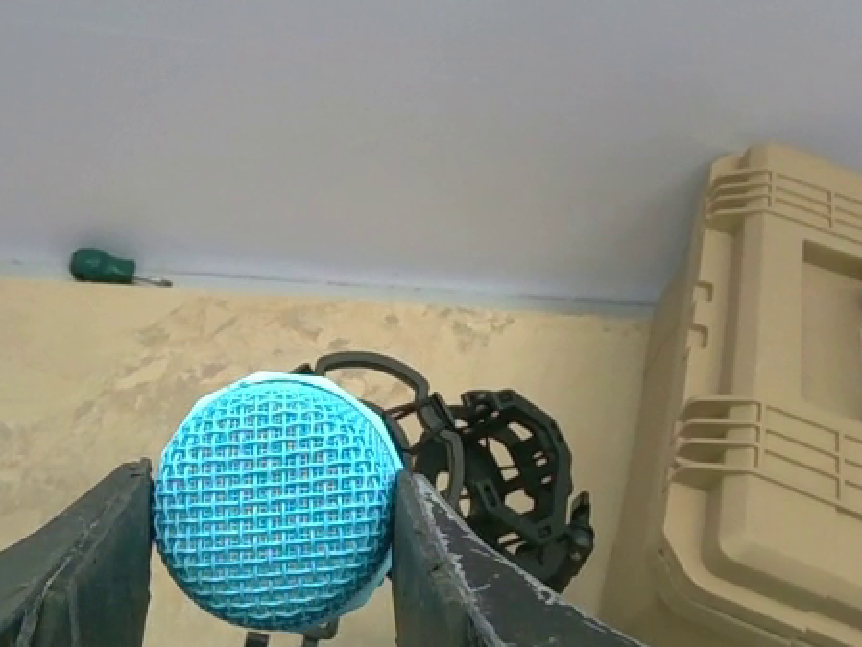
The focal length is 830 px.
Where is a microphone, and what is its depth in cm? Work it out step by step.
Location: (281, 465)
Edges: (260, 628), (291, 375)
Size in the image = sqrt((291 - 260)^2 + (628 - 375)^2) = 255 px
True size: about 4.1 cm
Distance = focal length * true size / size in the image = 830 * 4.1 / 255 = 13.3 cm
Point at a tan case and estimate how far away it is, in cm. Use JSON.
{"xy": [836, 542], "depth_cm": 44.5}
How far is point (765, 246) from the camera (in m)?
0.60
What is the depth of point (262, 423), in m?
0.13
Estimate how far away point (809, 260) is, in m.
0.62
